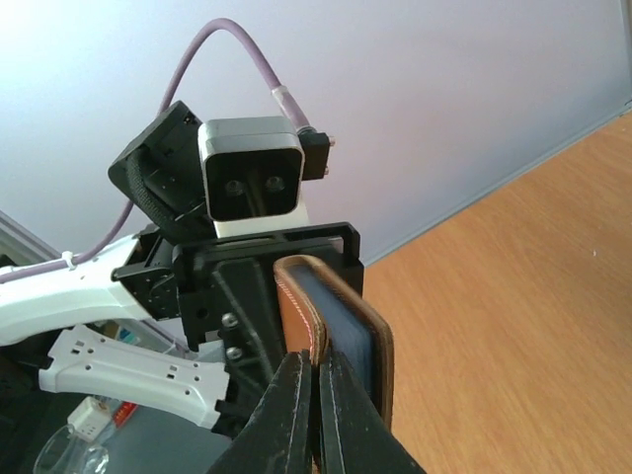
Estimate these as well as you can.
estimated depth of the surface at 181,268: 19.3 cm.
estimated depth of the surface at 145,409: 77.6 cm.
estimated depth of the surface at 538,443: 38.4 cm.
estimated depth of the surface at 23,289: 34.0 cm.
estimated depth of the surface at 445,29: 57.1 cm.
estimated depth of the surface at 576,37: 59.9 cm.
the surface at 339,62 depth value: 57.9 cm.
